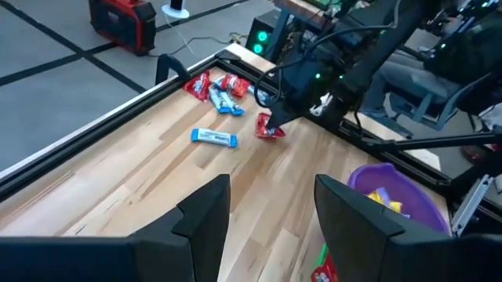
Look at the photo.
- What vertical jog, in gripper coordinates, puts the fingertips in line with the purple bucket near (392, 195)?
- Down by 18.7 cm
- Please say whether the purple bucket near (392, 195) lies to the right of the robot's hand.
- Yes
